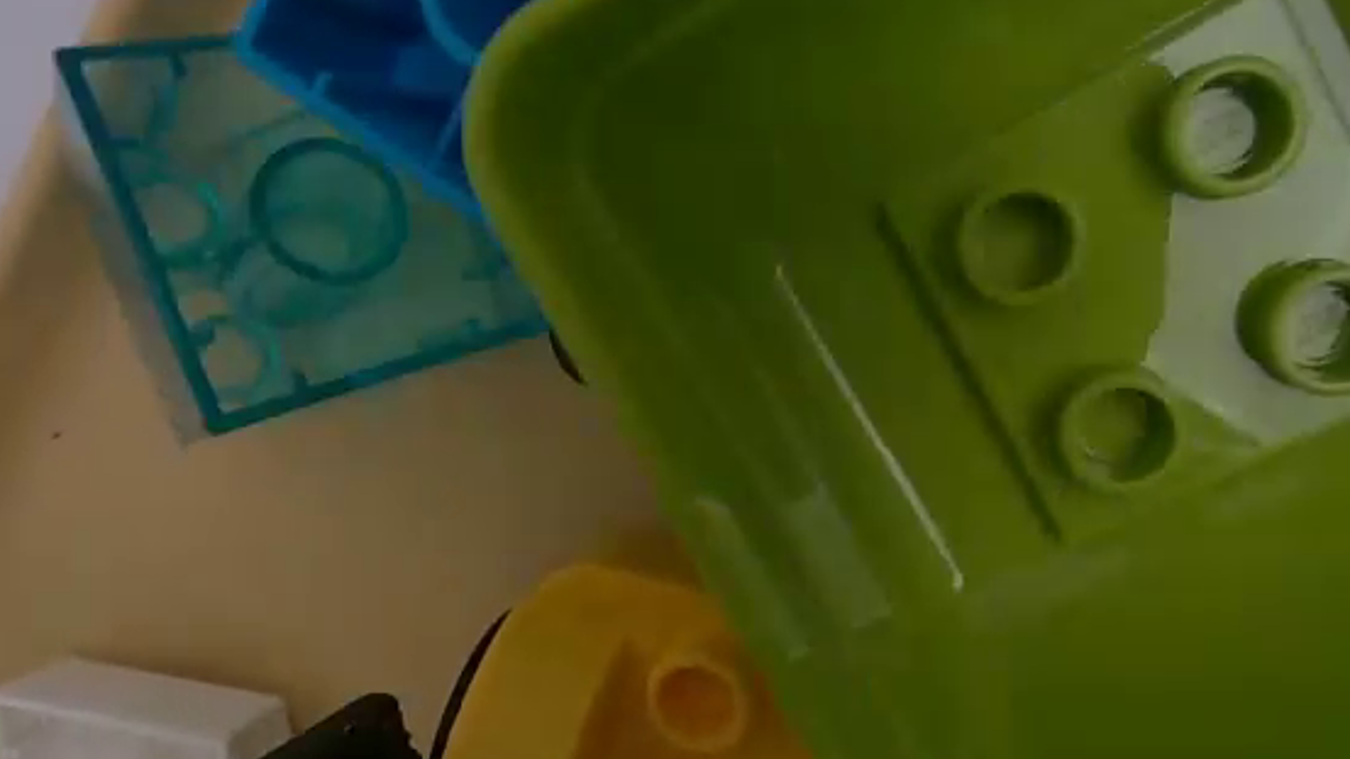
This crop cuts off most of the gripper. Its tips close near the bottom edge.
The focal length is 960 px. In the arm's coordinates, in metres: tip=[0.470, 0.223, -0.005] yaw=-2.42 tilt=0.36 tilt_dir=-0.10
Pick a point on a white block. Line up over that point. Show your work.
White block: pixel (140, 750)
Spot straight below the gripper: (799, 752)
Error right in the image ≈ -0.076 m
Error up in the image ≈ -0.006 m
Image right, in the arm's axes = (cos(yaw), sin(yaw)) = (cos(-2.42), sin(-2.42)) = (-0.751, -0.661)
Image up, in the arm's axes = (-sin(yaw), cos(yaw)) = (0.661, -0.751)
Move = error right * image right + error up * image up = -0.076 * (-0.751, -0.661) + (-0.006) * (0.661, -0.751) = (0.053, 0.055) m
Goal = tip + move = (0.470, 0.223) + (0.053, 0.055) = (0.523, 0.278) m
Distance to move = sqrt(0.053^2 + 0.055^2) = 0.076 m
Already lined up (within 0.02 m)? 0.076 >= 0.02, so no
